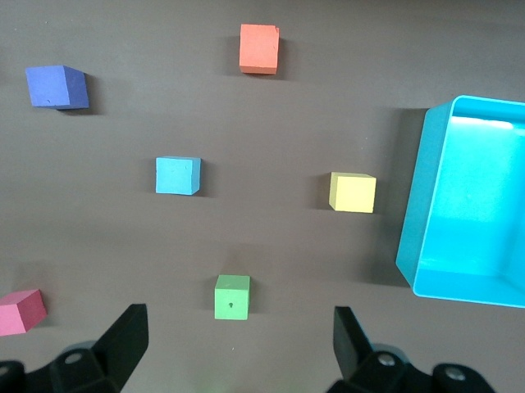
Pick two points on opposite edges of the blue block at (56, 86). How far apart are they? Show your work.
Actual span ~ 6.8 cm
Edge pixels: (56, 65), (58, 109)
Span in the image = sqrt((58 - 56)**2 + (109 - 65)**2) = 44 px
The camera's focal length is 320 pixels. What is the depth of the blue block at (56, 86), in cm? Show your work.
Distance = focal length * actual span / span in the image = 320 * 6.8 / 44 = 49.5 cm
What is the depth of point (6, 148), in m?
0.58
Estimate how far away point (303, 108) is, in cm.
56.3
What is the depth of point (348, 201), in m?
0.53
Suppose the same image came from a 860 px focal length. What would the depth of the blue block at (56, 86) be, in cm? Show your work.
Distance = focal length * actual span / span in the image = 860 * 6.8 / 44 = 132.9 cm
